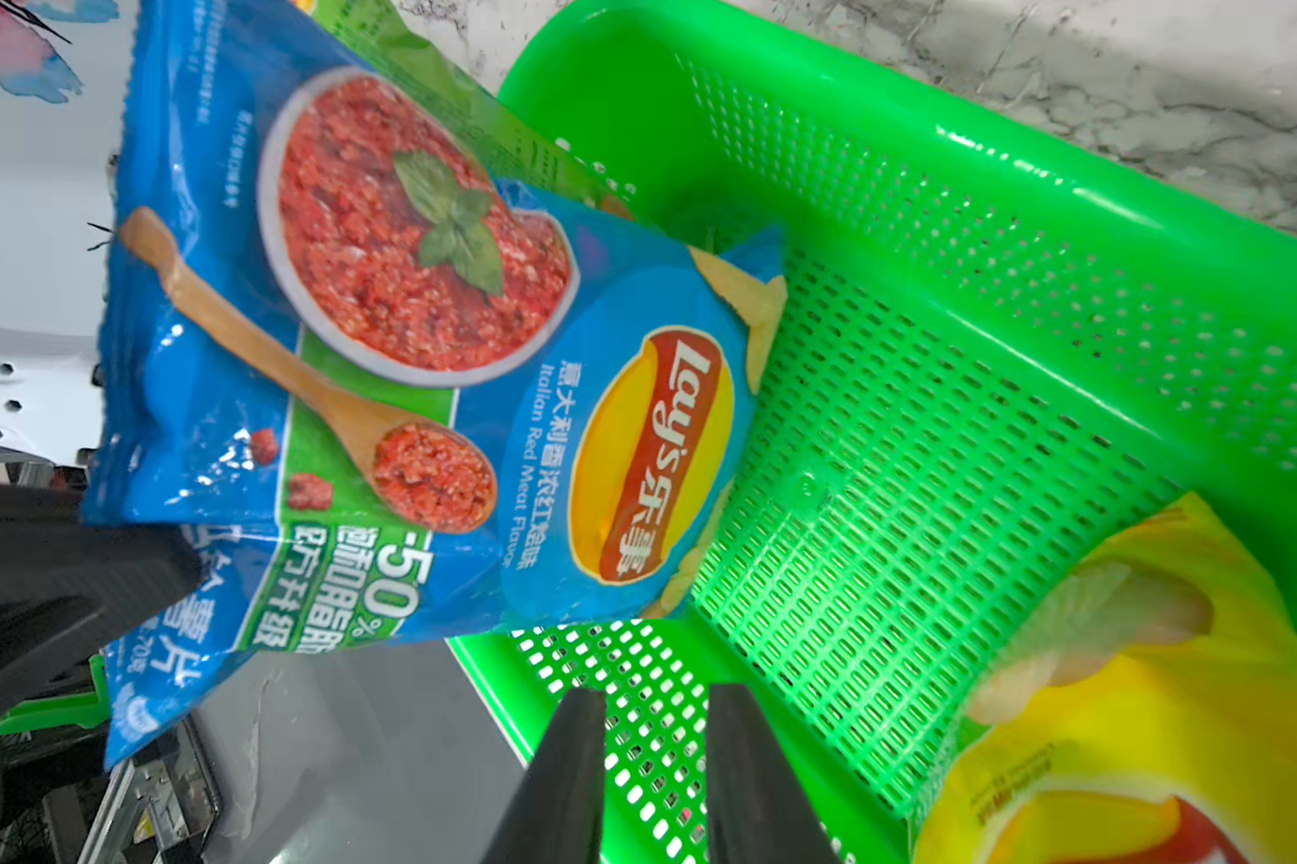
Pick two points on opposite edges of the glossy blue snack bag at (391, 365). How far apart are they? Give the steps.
True span ≈ 18.6 cm
Endpoints: (100, 335), (753, 404)
Span in the image = sqrt((753 - 100)^2 + (404 - 335)^2) = 657 px
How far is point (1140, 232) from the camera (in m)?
0.144
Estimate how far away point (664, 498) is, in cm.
20.6
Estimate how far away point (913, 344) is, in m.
0.253
